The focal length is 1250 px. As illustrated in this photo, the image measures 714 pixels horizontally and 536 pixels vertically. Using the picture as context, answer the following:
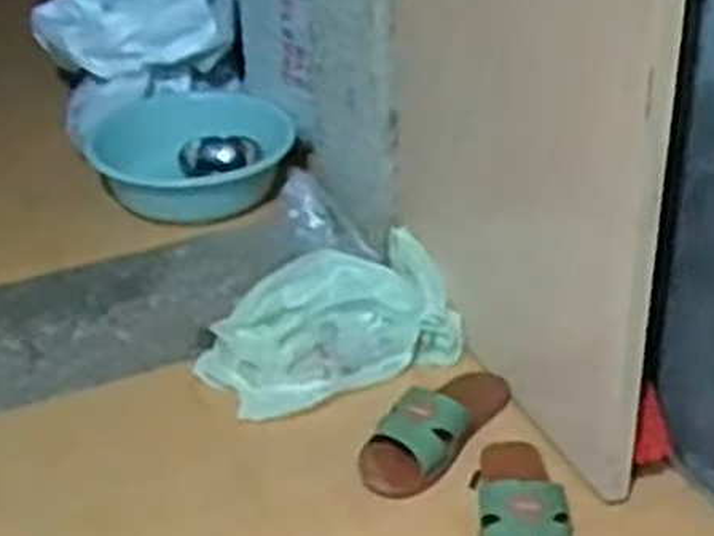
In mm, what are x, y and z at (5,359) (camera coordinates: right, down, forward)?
(-415, 108, 1471)

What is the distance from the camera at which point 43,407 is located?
1401 mm

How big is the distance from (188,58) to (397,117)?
48.0cm

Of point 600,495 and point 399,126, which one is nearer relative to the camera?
point 600,495

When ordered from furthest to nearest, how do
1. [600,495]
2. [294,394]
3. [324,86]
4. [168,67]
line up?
1. [168,67]
2. [324,86]
3. [294,394]
4. [600,495]

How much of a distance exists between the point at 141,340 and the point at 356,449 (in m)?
0.347

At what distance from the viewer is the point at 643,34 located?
99.6 cm

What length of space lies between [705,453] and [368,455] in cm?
34.0

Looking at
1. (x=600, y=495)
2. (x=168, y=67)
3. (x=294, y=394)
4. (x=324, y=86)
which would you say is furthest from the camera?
(x=168, y=67)

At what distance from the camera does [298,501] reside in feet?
4.190

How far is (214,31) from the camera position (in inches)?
74.90

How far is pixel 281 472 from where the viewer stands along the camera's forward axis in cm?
130.6

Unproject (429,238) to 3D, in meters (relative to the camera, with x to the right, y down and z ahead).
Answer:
(0.088, -0.035, 1.525)

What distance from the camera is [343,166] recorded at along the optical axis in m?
1.613

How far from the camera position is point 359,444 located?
132.1cm

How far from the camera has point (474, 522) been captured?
47.37 inches

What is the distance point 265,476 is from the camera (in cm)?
130.6

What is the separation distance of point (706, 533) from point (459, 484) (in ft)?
0.800

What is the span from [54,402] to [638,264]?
2.215 feet

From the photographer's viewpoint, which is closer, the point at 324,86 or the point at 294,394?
the point at 294,394

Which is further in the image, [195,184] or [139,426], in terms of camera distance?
[195,184]

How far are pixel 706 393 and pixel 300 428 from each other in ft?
1.390

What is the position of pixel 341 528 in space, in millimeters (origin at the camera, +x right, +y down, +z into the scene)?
(-15, 260, 1242)
